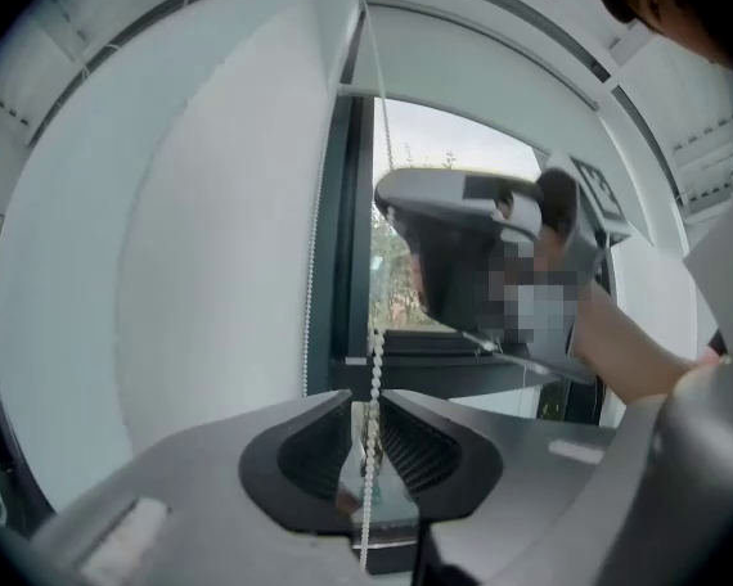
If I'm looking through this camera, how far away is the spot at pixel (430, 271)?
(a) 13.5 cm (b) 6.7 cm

(a) 13.5 cm

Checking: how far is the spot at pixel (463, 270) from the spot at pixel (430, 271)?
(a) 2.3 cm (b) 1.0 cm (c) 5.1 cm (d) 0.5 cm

(a) 2.3 cm

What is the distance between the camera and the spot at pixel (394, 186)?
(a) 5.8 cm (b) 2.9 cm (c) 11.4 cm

(c) 11.4 cm

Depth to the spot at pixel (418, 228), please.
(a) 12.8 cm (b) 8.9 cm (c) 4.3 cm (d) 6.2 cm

(a) 12.8 cm

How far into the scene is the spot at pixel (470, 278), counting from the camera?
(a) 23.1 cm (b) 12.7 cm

(b) 12.7 cm

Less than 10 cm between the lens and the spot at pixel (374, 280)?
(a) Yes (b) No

(b) No

